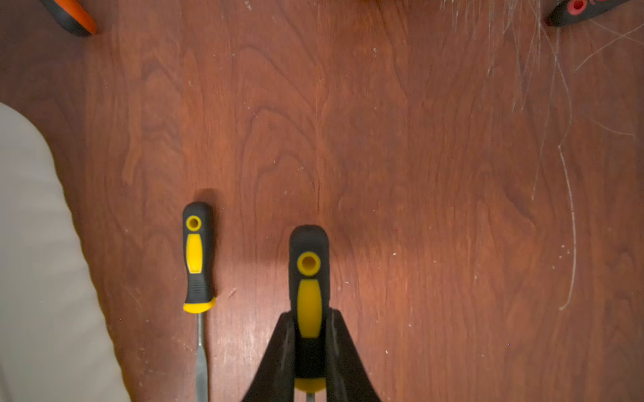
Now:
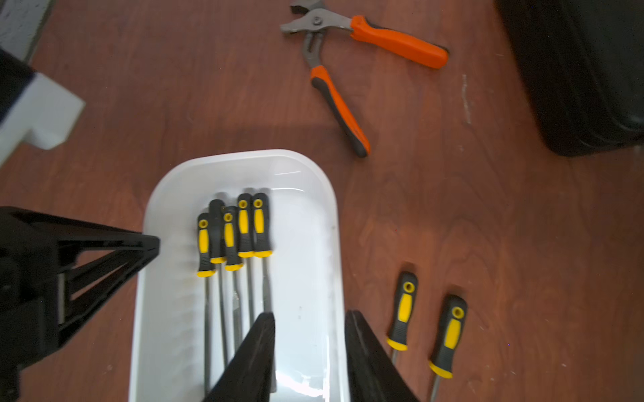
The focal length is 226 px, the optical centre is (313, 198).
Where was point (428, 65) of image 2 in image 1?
out of view
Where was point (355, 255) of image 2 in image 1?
[122, 199]
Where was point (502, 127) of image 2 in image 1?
out of view
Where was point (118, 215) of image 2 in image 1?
out of view
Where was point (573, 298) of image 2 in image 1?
[397, 177]
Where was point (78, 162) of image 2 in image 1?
out of view
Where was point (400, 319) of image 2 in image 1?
[193, 267]
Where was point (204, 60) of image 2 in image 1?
out of view
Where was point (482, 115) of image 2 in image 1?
out of view
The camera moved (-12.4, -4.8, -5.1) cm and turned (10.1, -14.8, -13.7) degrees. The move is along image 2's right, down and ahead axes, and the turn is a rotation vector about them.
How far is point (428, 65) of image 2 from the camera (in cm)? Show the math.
In image 1: out of view, so can't triangulate
Depth ≈ 23.6 cm
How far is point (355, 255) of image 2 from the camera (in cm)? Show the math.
In image 1: (122, 199)
Lens distortion: small
Corrected for the turn = (122, 199) rotated by (-10.1, 14.8, 13.7) degrees = (205, 203)
Shift in x = 205 − 355 = -150 px
Pixels from centre = 205 − 313 = -108 px
Depth = (focal length × move right − pixels from centre × move ahead) / shift = (226 × (-12.4) − (-108) × (-5.1)) / (-150) = (-2802.4 − 550.8) / (-150) = -3353.2 / (-150) = 22.4 cm
